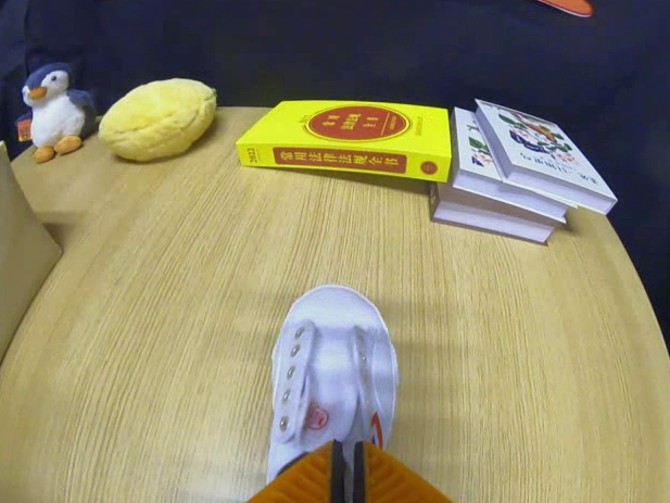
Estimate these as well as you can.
Question: Estimate the camera's range to the spot at pixel 175,374.
Answer: 23.5cm.

Question: Estimate the camera's range to the spot at pixel 153,209.
Answer: 38.6cm.

Question: Estimate the camera's range to the spot at pixel 356,253.
Answer: 35.5cm.

Question: Estimate the camera's range to the spot at pixel 566,122.
Answer: 56.9cm.

Question: Estimate the camera's range to the spot at pixel 550,248.
Answer: 40.2cm.

Question: Estimate the camera's range to the spot at pixel 317,456.
Answer: 11.6cm.

